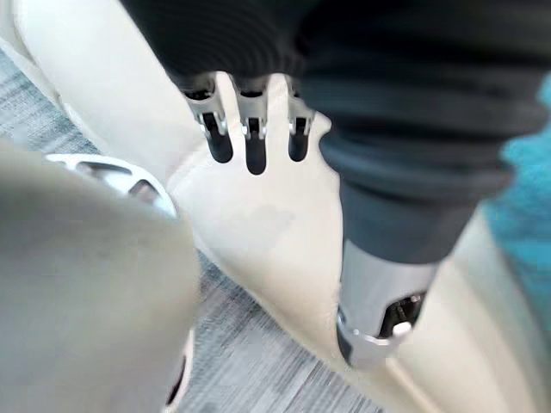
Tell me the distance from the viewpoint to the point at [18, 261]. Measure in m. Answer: The point at [18, 261] sits about 0.097 m away.
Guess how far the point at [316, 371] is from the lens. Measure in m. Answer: Somewhere near 0.629 m.
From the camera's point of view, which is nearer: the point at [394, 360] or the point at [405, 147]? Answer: The point at [405, 147] is closer.
